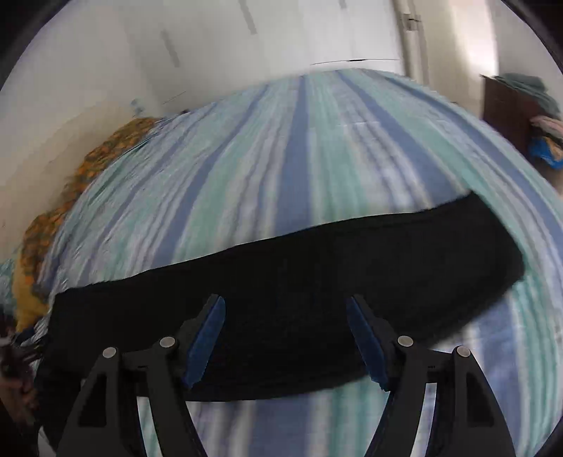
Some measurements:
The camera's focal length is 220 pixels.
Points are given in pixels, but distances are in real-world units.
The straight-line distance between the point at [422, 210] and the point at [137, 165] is 40.9 inches.
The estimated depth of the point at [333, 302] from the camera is 7.5 inches.
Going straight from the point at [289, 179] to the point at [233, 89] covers 78.1 inches.
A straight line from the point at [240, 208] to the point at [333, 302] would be 7.8 inches long.
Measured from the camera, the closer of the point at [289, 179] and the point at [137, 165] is the point at [289, 179].
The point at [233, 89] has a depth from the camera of 65.7 inches.
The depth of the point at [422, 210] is 8.7 inches.
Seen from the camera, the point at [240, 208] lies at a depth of 12.5 inches.
